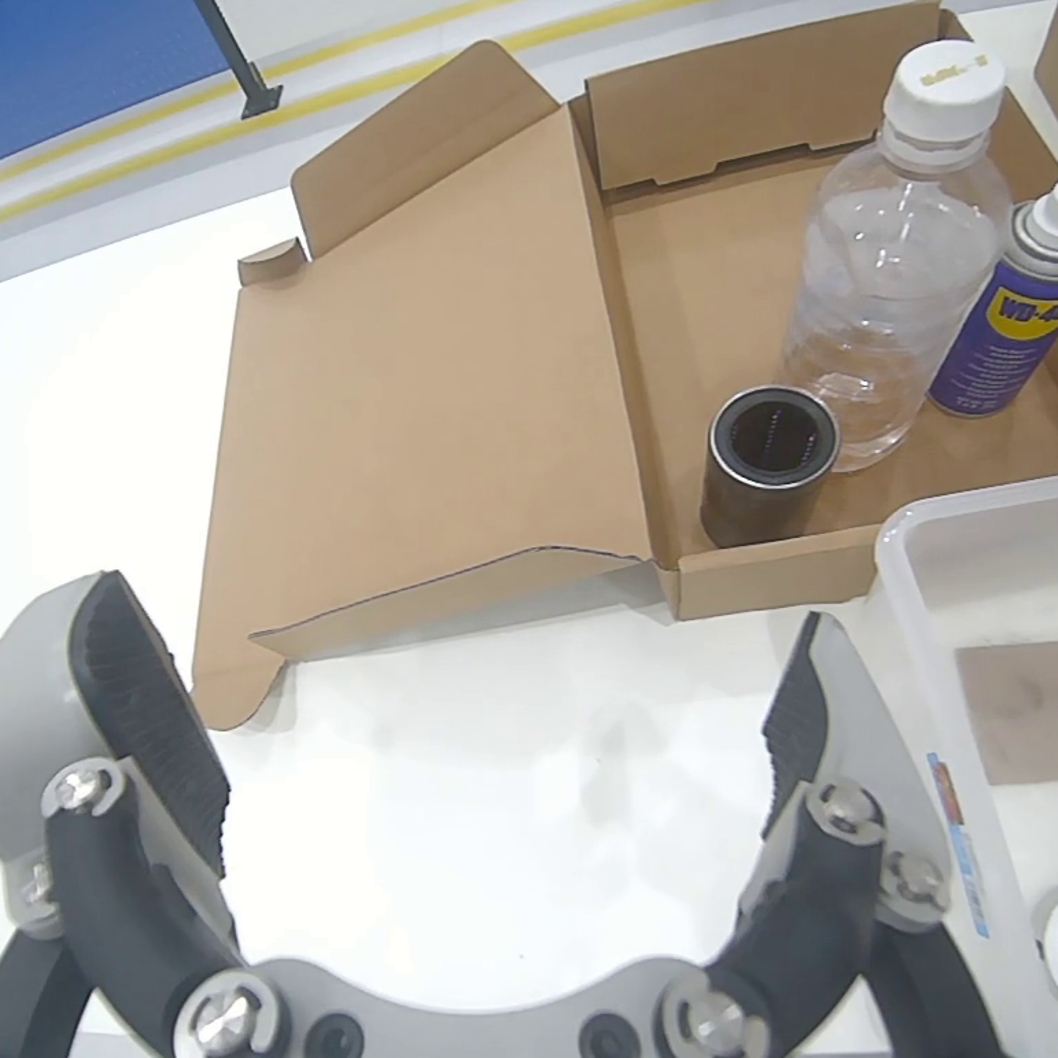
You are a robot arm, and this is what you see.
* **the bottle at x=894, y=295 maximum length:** 12.6cm
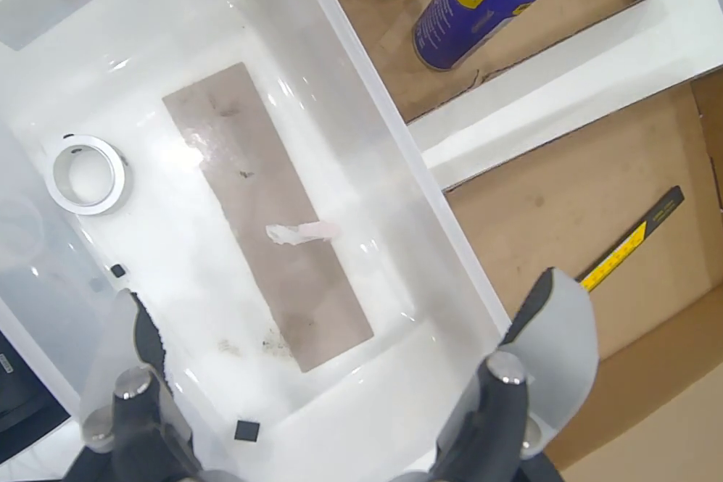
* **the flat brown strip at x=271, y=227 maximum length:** 21.5cm
